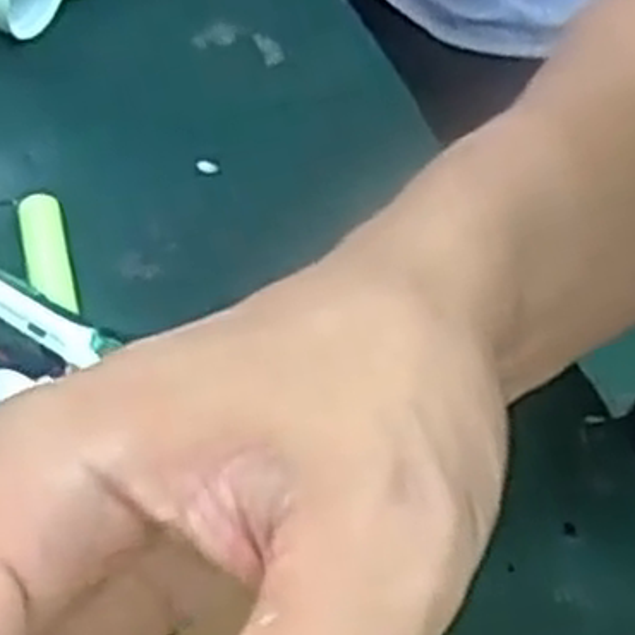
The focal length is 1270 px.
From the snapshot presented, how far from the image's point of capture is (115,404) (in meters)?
0.191

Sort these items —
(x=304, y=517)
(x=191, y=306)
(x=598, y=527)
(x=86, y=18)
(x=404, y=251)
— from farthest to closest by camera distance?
(x=86, y=18) > (x=191, y=306) > (x=598, y=527) > (x=404, y=251) > (x=304, y=517)

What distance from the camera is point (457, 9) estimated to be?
2.458ft

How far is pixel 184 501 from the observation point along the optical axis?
193mm

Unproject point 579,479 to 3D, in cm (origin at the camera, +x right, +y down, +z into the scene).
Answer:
(7.7, 4.7, 38.4)

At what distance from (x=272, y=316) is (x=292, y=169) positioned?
9.52 inches

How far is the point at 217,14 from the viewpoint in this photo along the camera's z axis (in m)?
0.494

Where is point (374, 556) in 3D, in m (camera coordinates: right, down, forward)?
(0.008, 0.033, 0.178)

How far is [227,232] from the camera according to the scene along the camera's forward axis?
0.427 metres

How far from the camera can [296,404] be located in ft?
0.636

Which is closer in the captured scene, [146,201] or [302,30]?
[146,201]

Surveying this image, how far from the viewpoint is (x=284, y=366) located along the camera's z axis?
0.200 metres

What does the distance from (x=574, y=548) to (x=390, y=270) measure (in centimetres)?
17.1

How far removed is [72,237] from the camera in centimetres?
41.1

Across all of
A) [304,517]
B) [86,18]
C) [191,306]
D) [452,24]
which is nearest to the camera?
[304,517]

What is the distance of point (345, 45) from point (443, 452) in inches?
12.56

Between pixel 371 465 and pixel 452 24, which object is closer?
pixel 371 465

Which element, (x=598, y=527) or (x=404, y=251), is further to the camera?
(x=598, y=527)

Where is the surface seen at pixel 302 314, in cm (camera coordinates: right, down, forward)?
(-0.3, -0.1, 21.2)

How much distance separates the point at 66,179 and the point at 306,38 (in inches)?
4.69

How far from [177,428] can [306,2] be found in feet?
1.118

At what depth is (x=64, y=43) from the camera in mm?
471

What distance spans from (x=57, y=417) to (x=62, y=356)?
0.560 ft
